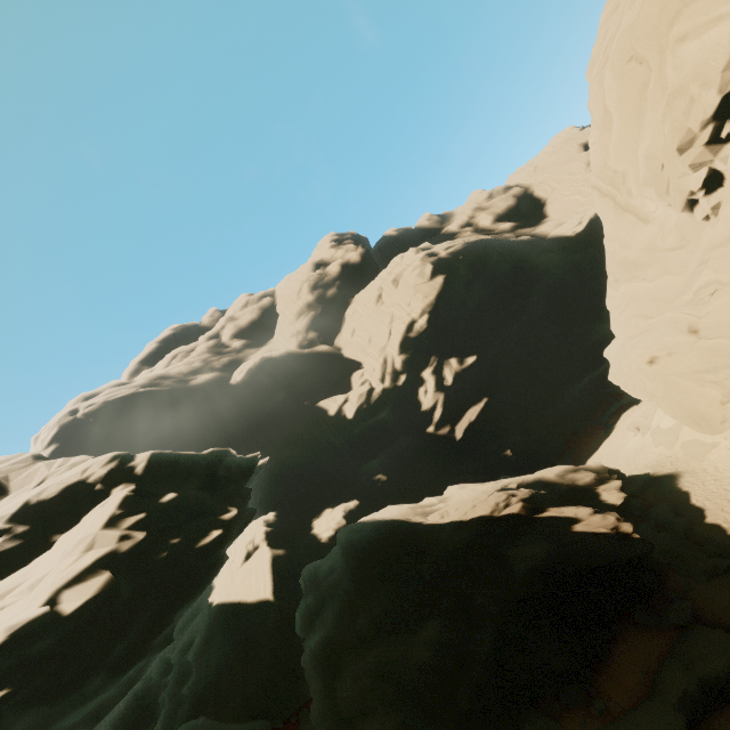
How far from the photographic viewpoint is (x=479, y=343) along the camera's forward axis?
5294 cm

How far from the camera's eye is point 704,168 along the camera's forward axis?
742 inches

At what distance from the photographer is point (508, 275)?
60500 mm

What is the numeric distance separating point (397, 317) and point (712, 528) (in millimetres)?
44602

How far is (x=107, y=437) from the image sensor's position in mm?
61031

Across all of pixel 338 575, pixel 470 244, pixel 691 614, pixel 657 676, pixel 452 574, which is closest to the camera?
pixel 657 676

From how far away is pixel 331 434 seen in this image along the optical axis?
187 feet

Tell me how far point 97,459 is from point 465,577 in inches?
671

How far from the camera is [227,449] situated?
16.6 meters

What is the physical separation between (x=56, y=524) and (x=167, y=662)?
15911 millimetres

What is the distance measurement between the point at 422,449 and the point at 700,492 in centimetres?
3200

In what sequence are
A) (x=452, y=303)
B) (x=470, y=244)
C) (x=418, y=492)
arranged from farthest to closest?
(x=470, y=244)
(x=452, y=303)
(x=418, y=492)

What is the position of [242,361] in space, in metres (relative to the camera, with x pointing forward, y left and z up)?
(79.62, 26.75, 0.87)

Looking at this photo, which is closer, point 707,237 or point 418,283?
point 707,237

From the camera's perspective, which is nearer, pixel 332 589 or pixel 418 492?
pixel 332 589

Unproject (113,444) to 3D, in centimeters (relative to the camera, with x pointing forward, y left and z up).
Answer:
(6125, 4221, -1330)

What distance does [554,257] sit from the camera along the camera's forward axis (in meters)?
62.0

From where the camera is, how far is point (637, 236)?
25.3m

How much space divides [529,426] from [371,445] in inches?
877

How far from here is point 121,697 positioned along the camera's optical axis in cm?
1057

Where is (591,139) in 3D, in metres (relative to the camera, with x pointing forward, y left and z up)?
(25.06, -15.55, 15.47)

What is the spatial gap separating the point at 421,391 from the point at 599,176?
3476 centimetres

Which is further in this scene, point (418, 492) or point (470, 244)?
point (470, 244)
